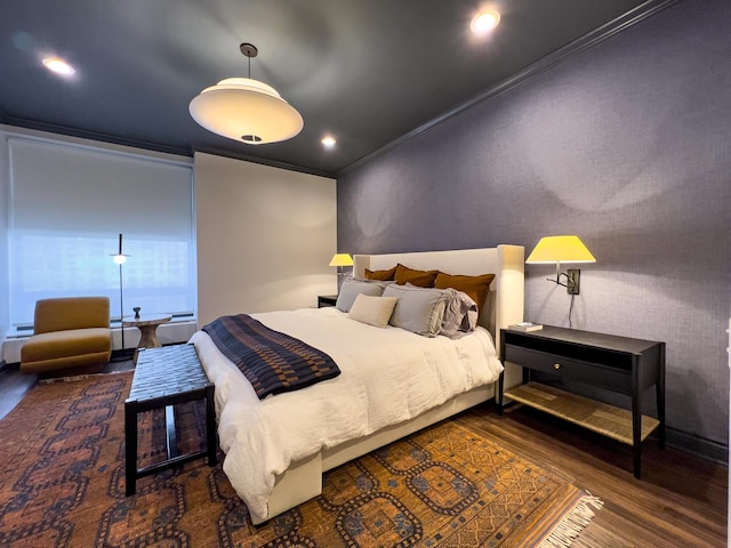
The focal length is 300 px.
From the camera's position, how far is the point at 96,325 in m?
3.49

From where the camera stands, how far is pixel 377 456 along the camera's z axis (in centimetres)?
181

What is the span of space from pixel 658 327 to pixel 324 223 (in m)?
4.19

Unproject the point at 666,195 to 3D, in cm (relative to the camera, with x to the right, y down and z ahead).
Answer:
(185, -48, 182)

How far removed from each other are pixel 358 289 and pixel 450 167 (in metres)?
1.63

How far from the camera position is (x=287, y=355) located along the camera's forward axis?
1.62 meters

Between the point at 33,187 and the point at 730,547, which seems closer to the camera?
the point at 730,547

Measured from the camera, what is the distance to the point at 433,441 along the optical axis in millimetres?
1958

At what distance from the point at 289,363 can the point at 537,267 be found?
6.98 feet

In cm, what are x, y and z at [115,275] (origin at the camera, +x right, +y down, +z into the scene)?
(-330, 2, 392)

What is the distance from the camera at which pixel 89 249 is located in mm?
3775

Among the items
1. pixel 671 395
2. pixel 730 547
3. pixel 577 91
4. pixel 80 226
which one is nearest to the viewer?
pixel 730 547

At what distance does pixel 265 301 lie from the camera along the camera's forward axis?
441 centimetres

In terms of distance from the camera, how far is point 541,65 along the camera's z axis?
7.65ft

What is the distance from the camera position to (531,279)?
252 centimetres

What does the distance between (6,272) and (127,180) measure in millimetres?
1619

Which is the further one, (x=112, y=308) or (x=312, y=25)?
(x=112, y=308)

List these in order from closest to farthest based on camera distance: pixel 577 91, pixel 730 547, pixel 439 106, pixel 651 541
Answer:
pixel 730 547, pixel 651 541, pixel 577 91, pixel 439 106

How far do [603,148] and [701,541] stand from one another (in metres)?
2.16

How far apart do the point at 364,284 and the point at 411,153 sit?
1.76 metres

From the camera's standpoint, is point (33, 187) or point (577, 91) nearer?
point (577, 91)

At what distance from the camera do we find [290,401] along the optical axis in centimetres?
136

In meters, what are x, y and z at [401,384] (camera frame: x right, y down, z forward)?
(0.21, 0.66, 1.76)
